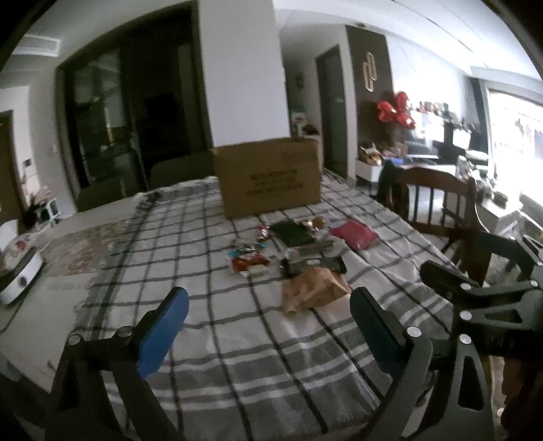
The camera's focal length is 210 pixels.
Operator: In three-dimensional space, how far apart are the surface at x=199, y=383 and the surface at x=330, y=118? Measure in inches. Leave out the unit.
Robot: 142.2
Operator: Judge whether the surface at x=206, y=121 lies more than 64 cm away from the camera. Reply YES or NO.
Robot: YES
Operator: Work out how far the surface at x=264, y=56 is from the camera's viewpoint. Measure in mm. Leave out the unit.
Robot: 1159
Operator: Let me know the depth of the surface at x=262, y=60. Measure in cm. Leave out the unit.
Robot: 117.2
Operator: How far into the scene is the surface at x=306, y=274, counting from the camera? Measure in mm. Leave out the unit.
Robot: 244
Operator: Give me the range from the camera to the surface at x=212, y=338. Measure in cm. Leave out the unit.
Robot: 20.7
